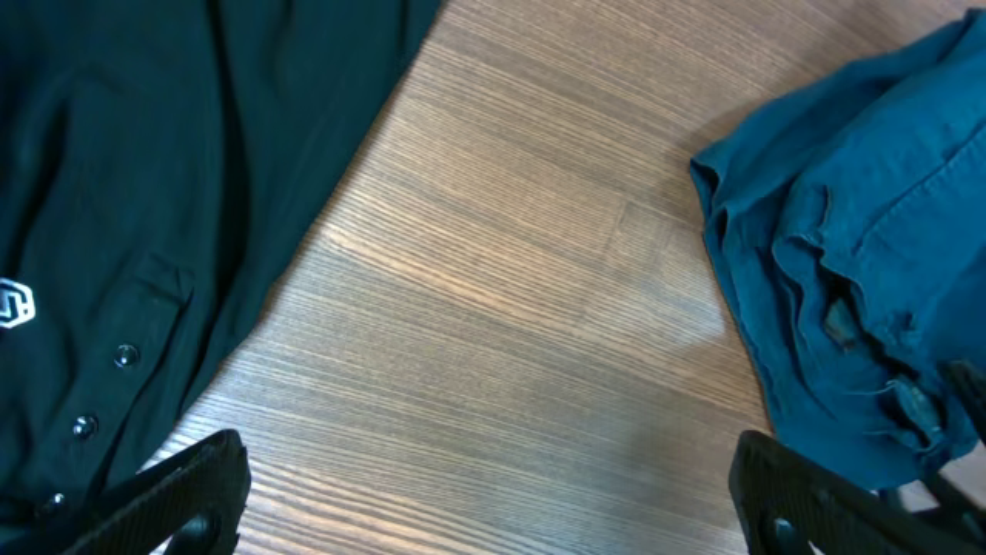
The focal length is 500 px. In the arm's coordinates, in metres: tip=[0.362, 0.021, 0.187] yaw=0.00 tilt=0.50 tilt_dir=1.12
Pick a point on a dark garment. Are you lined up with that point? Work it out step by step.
Dark garment: pixel (840, 184)
Going straight down, the gripper lands at: (411, 333)
Offset right in the picture: about 0.256 m
Offset up in the picture: about 0.092 m
Picture right, in the arm's axes = (cos(yaw), sin(yaw)) = (cos(0.00), sin(0.00)) = (1.000, 0.000)
Picture up, in the arm's axes = (-sin(yaw), cos(yaw)) = (0.000, 1.000)
Move = offset right * picture right + offset up * picture up = 0.256 * (1.000, 0.000) + 0.092 * (0.000, 1.000) = (0.256, 0.092) m
Goal = tip + move = (0.362, 0.021) + (0.256, 0.092) = (0.618, 0.113) m
Distance to move = sqrt(0.256^2 + 0.092^2) = 0.272 m
Lined up (within 0.02 m)? 0.272 >= 0.02, so no
